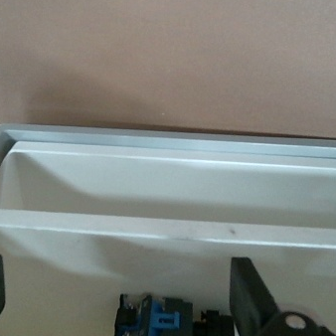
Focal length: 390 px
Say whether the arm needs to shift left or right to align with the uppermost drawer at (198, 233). right
